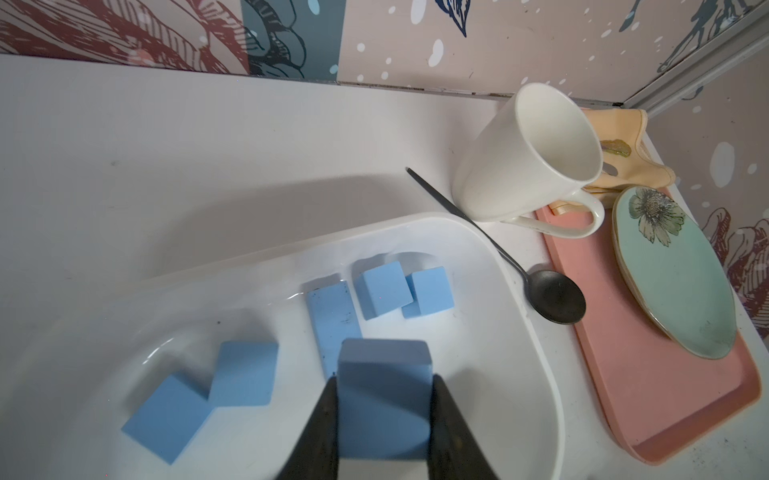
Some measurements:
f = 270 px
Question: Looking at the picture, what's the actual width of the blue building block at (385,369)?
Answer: About 0.027 m

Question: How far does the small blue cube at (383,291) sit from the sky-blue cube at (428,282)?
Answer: About 0.036 m

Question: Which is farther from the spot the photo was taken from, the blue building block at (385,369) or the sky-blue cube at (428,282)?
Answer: The sky-blue cube

